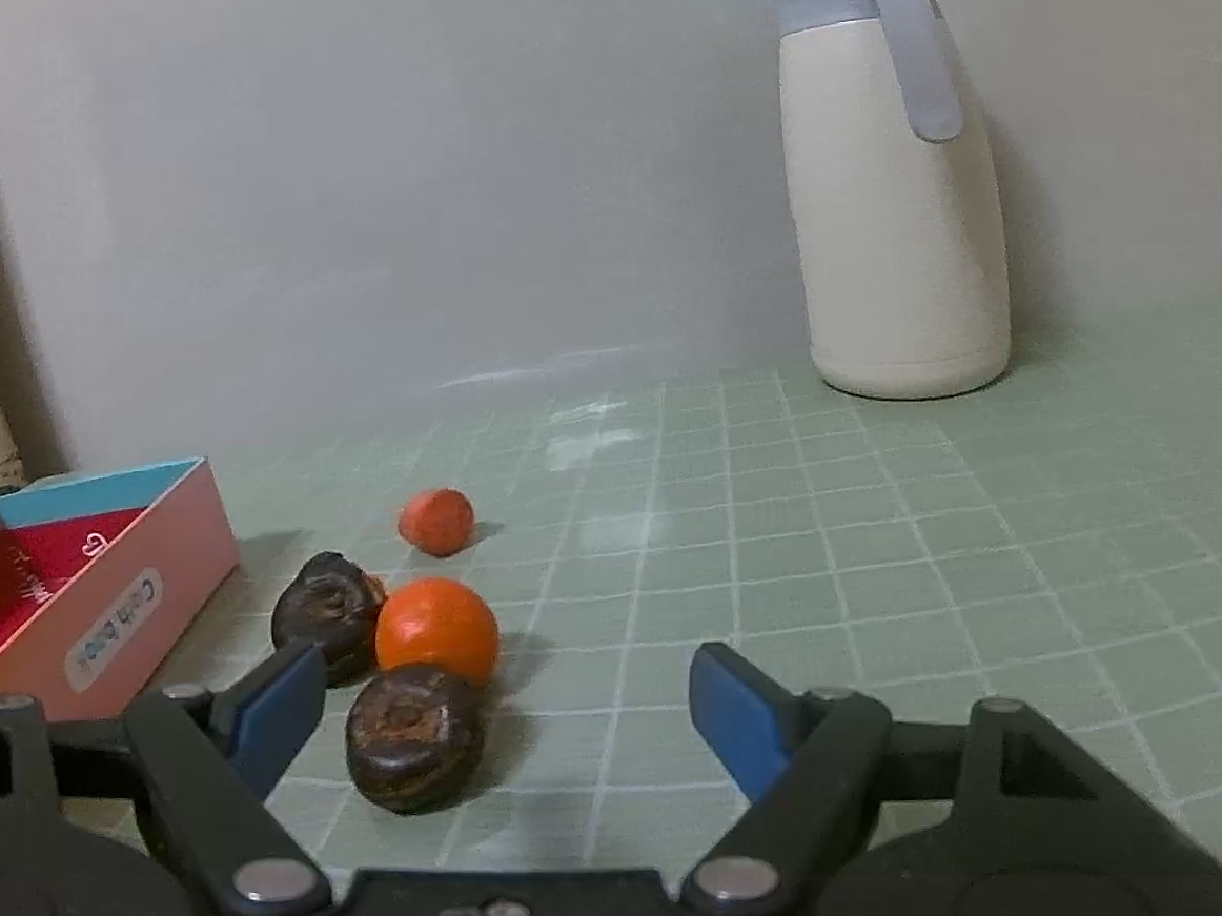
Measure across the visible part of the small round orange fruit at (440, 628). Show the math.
Real span ~ 3.8 cm
Edges: (379, 617), (499, 639)
Span in pixels = sqrt((499 - 379)**2 + (639 - 617)**2) = 122 px
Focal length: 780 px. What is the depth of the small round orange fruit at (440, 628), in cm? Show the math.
Distance from the camera = focal length * real span / span in pixels = 780 * 3.8 / 122 = 24.3 cm
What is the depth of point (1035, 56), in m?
0.397
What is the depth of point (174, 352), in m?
0.667
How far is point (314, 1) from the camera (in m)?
0.518
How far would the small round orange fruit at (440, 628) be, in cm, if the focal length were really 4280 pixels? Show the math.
Distance from the camera = focal length * real span / span in pixels = 4280 * 3.8 / 122 = 133.3 cm
